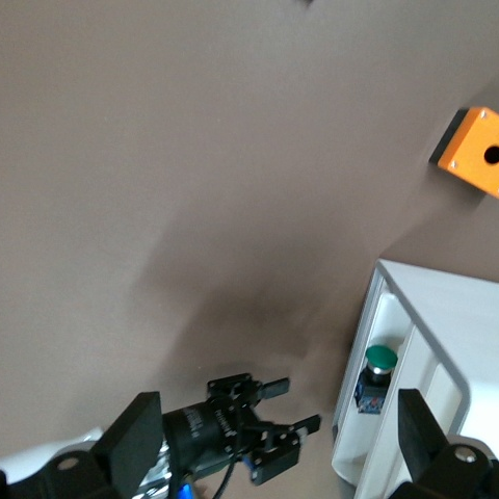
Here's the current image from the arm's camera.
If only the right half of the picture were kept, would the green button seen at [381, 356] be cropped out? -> no
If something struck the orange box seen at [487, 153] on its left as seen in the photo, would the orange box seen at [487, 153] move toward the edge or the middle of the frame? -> the edge
